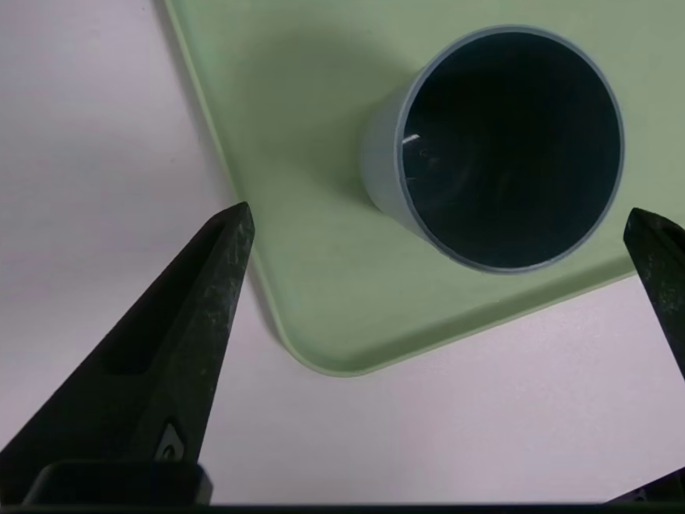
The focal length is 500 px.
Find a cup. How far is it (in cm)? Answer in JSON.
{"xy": [494, 137], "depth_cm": 22.3}
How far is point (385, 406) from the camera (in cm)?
26.1
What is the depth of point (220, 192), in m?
0.228
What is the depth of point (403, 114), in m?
0.133
